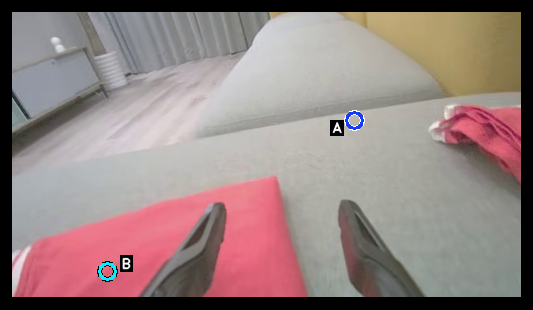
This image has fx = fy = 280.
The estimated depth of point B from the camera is 7.1 in.
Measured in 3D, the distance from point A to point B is 12.7 in.
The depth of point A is 14.9 in.
